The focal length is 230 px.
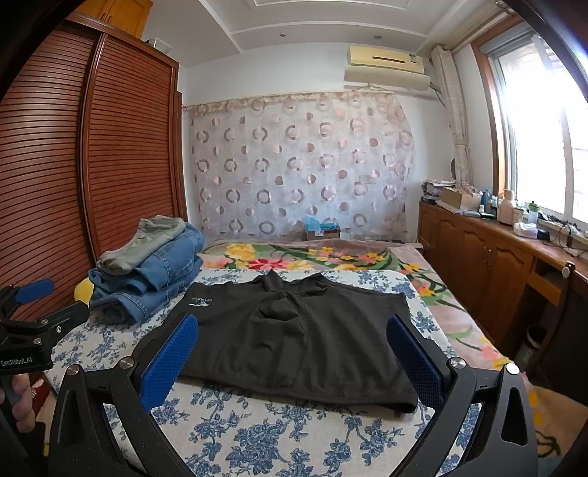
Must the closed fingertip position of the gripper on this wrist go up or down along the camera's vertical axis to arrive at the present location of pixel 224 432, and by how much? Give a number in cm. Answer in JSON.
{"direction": "down", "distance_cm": 13.9}

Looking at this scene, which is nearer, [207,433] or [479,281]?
[207,433]

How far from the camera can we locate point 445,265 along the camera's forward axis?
5.055 ft

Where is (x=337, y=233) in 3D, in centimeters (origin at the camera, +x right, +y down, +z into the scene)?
(41.7, -15.9, 204.2)

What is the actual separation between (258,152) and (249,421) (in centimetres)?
223.9

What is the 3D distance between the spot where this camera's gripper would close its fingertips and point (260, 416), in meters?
0.144

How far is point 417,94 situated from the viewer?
1.677 meters

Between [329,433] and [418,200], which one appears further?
[418,200]

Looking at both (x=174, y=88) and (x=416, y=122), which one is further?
(x=416, y=122)

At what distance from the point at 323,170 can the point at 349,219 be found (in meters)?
0.538

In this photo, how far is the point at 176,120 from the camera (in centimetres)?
122.5

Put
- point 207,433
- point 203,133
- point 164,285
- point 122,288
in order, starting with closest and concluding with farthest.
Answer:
point 207,433, point 122,288, point 164,285, point 203,133

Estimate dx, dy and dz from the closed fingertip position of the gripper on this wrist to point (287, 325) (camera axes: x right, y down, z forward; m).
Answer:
(-0.007, 0.068, 0.181)

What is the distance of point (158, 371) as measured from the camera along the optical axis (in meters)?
0.065

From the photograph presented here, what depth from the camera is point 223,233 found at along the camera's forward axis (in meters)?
2.388

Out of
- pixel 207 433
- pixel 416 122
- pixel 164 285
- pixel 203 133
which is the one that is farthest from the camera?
pixel 203 133

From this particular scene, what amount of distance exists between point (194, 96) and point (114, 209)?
193.2 cm

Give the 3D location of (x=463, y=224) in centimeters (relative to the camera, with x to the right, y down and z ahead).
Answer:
(123.1, -19.2, 128.8)

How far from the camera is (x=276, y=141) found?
80.14 inches

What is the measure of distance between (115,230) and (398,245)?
5.567 ft

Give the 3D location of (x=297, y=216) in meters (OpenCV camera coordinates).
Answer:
(0.056, -0.336, 2.237)

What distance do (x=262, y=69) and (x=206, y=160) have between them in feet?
3.853

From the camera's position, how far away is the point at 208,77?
6.213ft

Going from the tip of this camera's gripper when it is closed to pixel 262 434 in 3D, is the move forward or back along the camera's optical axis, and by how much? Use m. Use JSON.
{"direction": "forward", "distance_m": 0.033}

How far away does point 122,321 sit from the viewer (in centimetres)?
31.9

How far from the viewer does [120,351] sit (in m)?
0.249

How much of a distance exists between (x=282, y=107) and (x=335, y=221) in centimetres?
126.0
